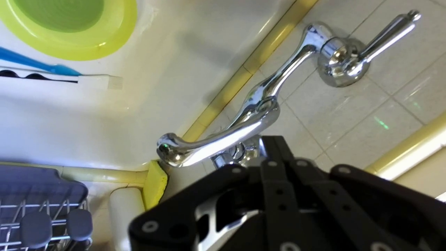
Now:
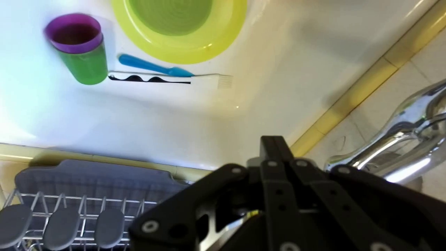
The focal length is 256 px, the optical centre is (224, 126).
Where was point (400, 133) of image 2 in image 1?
[249, 112]
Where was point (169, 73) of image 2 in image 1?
[52, 71]
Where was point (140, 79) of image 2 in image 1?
[16, 75]
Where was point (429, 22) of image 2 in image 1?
[267, 43]
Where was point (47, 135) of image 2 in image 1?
out of view
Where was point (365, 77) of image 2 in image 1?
[232, 80]
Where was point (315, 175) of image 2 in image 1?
on the gripper
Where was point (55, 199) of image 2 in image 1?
out of view
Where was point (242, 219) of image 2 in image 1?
moved
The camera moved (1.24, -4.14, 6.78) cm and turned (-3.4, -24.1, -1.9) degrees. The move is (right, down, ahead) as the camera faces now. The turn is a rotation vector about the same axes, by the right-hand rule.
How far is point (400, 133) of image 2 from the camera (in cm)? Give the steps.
Same point in image 1: (249, 112)
Lens distortion: small
Without the rotation = (249, 112) rotated by (3.4, 24.1, 1.9) degrees = (371, 96)
Disparity in y = 96 - 133 = -37 px
Pixels from centre = 96 - 126 = -30 px
Depth = (focal length * move down - pixels from centre * move ahead) / disparity = (256 * (-4.14) - (-30) * 6.78) / (-37) = (-1059.84 - (-203.4)) / (-37) = -856.44 / (-37) = 23.1 cm
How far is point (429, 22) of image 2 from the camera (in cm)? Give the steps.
Same point in image 1: (267, 43)
Lens distortion: small
Without the rotation = (267, 43) rotated by (3.4, 24.1, 1.9) degrees = (401, 12)
Disparity in x = 401 - 429 = -28 px
Pixels from centre = 401 - 224 = 177 px
Depth = (focal length * move right - pixels from centre * move ahead) / disparity = (256 * 1.24 - 177 * 6.78) / (-28) = (317.44 - 1200.06) / (-28) = -882.62 / (-28) = 31.5 cm
